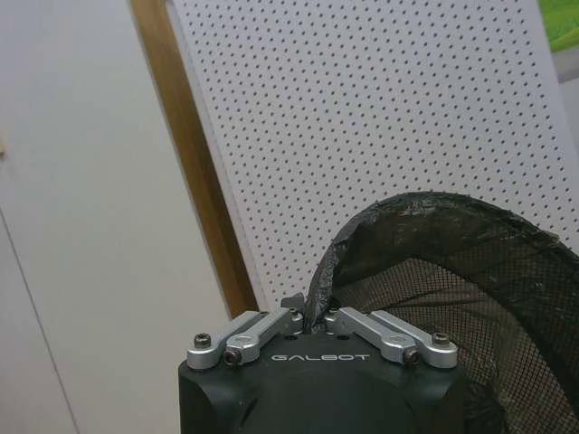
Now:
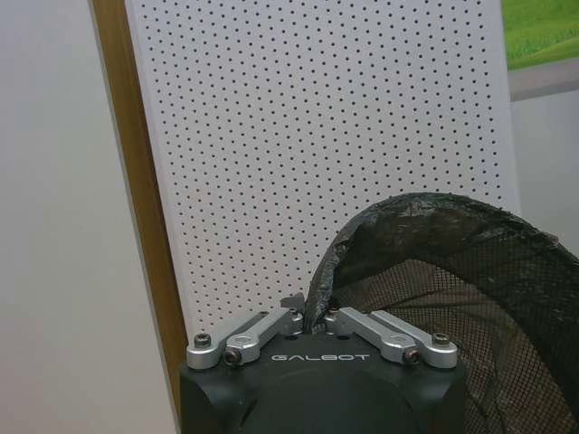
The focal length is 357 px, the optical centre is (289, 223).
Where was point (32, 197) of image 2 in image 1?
[113, 249]
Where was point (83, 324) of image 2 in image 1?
[174, 362]
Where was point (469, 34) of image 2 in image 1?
[513, 42]
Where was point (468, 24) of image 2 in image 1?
[511, 33]
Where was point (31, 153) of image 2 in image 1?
[108, 209]
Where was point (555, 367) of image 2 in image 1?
moved
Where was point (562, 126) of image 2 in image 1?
out of view
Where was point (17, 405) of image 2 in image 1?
out of view
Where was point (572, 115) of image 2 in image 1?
out of view
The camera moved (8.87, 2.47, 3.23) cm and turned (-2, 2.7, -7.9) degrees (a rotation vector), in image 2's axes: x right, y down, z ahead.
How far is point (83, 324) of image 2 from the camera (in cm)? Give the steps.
Match in image 1: (174, 362)
Lens distortion: small
Without the rotation = (174, 362) rotated by (2, -2.7, 7.9) degrees = (139, 332)
Disparity in x = 139 − 83 = 56 px
Pixels from centre = 139 − 289 = -150 px
Depth = (focal length × move right − pixels from centre × move ahead) / disparity = (357 × 8.87 − (-150) × 3.23) / 56 = (3166.59 − (-484.5)) / 56 = 3651.09 / 56 = 65.2 cm
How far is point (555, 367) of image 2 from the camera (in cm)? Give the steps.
Match in image 1: it moved, so can't triangulate
Estimated depth ≈ 25.0 cm
